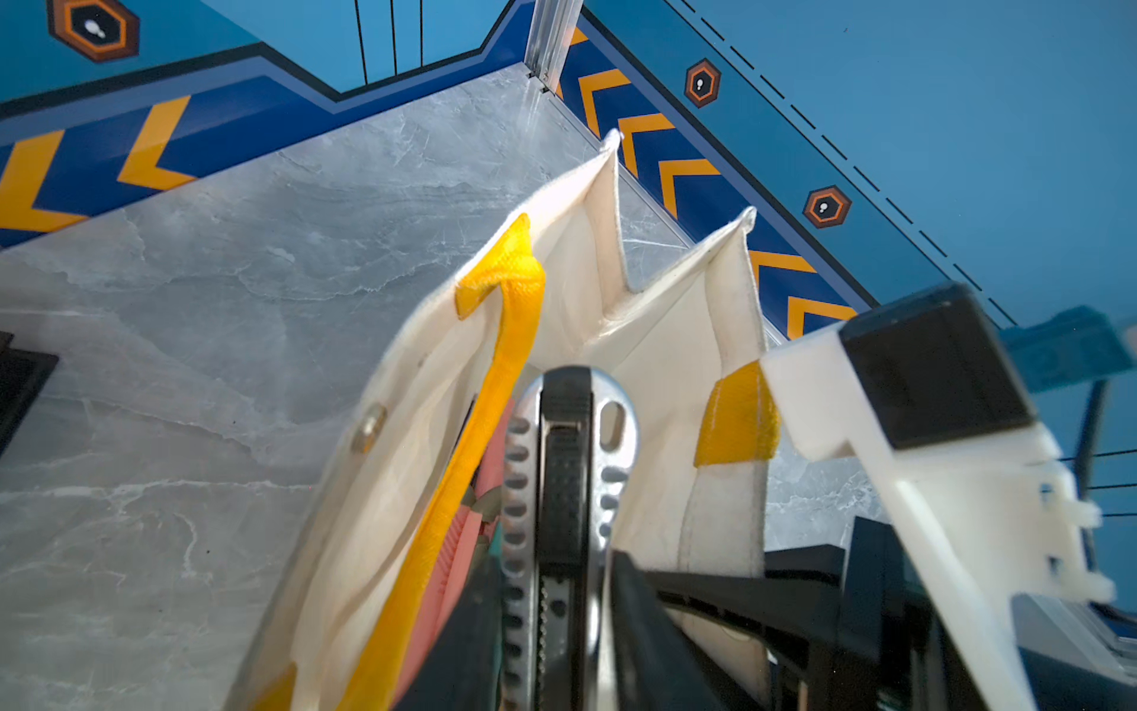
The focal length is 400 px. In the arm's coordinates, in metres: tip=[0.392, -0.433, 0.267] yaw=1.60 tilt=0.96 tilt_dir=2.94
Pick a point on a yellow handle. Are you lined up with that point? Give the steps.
Yellow handle: at (511, 270)
Where the gripper would land, going straight down: (558, 573)
Gap right in the image: about -0.017 m
Gap up in the image: about 0.073 m
Image right, in the arm's axes = (cos(yaw), sin(yaw)) = (cos(1.60), sin(1.60)) = (-0.029, 1.000)
Image up, in the arm's axes = (-sin(yaw), cos(yaw)) = (-1.000, -0.029)
Move = gap right * image right + gap up * image up = -0.017 * (-0.029, 1.000) + 0.073 * (-1.000, -0.029) = (-0.073, -0.019) m
Target = tip + move = (0.392, -0.433) + (-0.073, -0.019) = (0.319, -0.452) m
Length of the move = sqrt((-0.073)^2 + (-0.019)^2) = 0.075 m
Lined up (within 0.02 m)? 0.075 >= 0.02, so no
